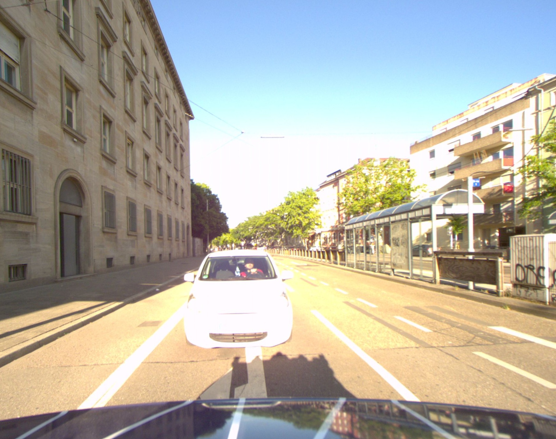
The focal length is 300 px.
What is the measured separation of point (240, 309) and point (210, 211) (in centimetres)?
5009

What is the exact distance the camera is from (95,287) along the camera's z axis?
413 inches

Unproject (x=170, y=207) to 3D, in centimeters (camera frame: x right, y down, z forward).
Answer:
(-1097, -117, 2879)

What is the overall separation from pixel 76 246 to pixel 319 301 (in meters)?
11.4

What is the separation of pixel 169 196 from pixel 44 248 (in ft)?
62.0

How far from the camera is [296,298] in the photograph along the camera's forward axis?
9050 millimetres

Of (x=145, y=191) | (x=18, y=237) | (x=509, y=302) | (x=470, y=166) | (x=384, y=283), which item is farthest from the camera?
(x=470, y=166)

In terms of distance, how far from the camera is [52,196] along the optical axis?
10.6 m

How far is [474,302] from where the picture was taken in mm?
7687

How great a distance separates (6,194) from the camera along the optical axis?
8322mm

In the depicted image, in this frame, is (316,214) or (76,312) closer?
(76,312)

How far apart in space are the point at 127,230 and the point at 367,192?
33.8 metres

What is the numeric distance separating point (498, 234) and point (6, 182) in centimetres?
4160

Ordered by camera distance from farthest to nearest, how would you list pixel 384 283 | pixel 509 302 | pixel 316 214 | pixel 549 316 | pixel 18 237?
pixel 316 214
pixel 384 283
pixel 18 237
pixel 509 302
pixel 549 316

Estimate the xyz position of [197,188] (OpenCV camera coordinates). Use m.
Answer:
(-15.26, -5.70, 54.26)

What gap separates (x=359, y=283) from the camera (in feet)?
40.1

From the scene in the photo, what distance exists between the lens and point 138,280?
42.9 feet

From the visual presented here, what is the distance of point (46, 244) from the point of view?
10.1 metres

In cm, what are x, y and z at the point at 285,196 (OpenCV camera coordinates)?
(104, -534, 7181)

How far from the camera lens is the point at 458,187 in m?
39.7

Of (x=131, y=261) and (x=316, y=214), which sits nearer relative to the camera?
(x=131, y=261)

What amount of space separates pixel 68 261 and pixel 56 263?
1.33 m

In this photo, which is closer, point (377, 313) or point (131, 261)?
point (377, 313)
